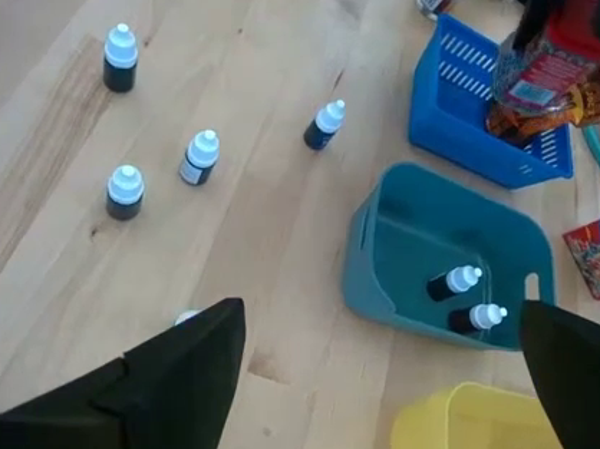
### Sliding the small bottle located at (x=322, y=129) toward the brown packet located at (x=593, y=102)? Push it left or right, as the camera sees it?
right

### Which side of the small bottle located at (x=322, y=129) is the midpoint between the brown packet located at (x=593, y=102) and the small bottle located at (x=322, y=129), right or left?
right

